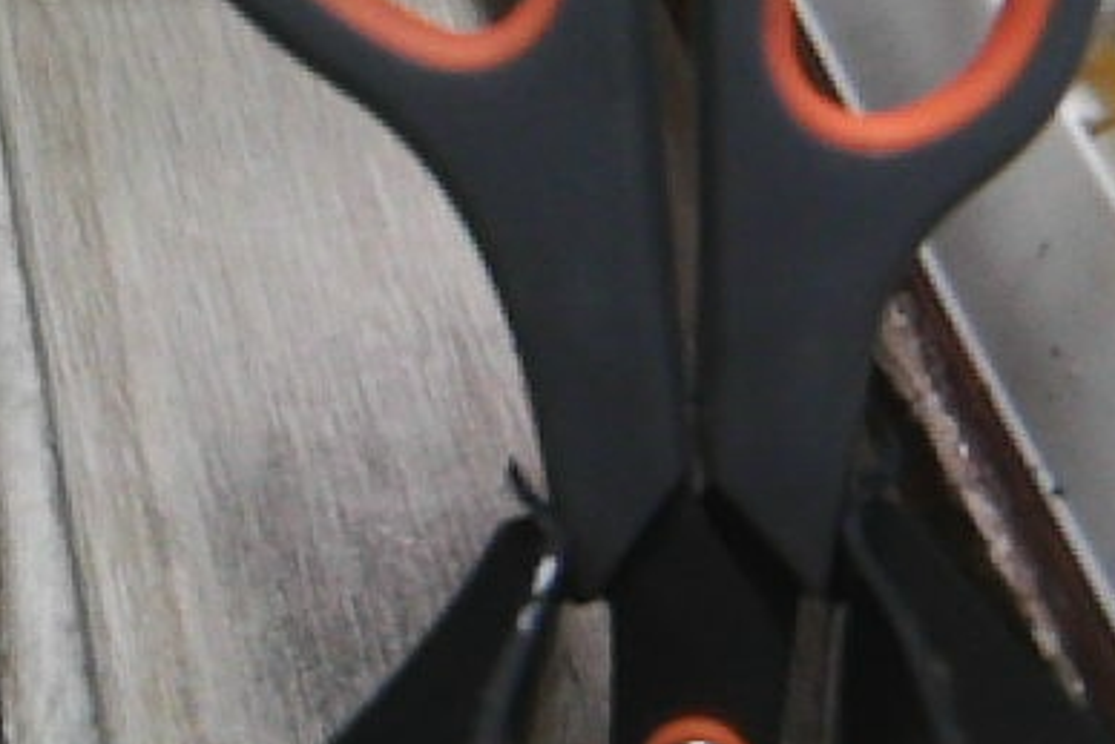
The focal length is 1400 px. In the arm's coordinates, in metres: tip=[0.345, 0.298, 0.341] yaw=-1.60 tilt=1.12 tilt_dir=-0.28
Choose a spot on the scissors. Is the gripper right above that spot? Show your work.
Scissors: at (711, 507)
Spot straight below the gripper: (700, 616)
Error right in the image ~ -0.008 m
Error up in the image ~ -0.001 m
Image right, in the arm's axes = (cos(yaw), sin(yaw)) = (cos(-1.60), sin(-1.60)) = (-0.029, -1.000)
Image up, in the arm's axes = (-sin(yaw), cos(yaw)) = (1.000, -0.029)
Move = error right * image right + error up * image up = -0.008 * (-0.029, -1.000) + (-0.001) * (1.000, -0.029) = (-0.001, 0.008) m
Target = tip + move = (0.345, 0.298) + (-0.001, 0.008) = (0.344, 0.306) m
Length of the move = sqrt((-0.001)**2 + 0.008**2) = 0.008 m
Lined up (within 0.02 m)? 0.008 < 0.02, so yes
